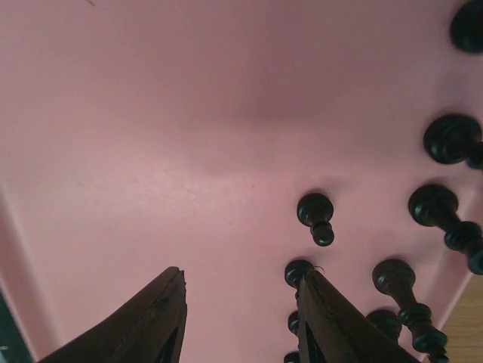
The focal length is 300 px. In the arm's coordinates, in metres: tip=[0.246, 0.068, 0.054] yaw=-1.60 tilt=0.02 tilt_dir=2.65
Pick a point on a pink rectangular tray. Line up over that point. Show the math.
Pink rectangular tray: pixel (189, 113)
Spot straight below the gripper: (246, 211)
Offset right in the image ~ -0.023 m
Offset up in the image ~ 0.044 m
Image right, in the arm's axes = (cos(yaw), sin(yaw)) = (cos(-1.60), sin(-1.60)) = (-0.029, -1.000)
Image up, in the arm's axes = (-sin(yaw), cos(yaw)) = (1.000, -0.029)
Move = offset right * image right + offset up * image up = -0.023 * (-0.029, -1.000) + 0.044 * (1.000, -0.029) = (0.045, 0.022) m
New position = tip + move = (0.246, 0.068) + (0.045, 0.022) = (0.291, 0.090) m
Length of the move = sqrt(0.045**2 + 0.022**2) = 0.050 m
Lined up already (within 0.02 m)? 0.050 >= 0.02, so no
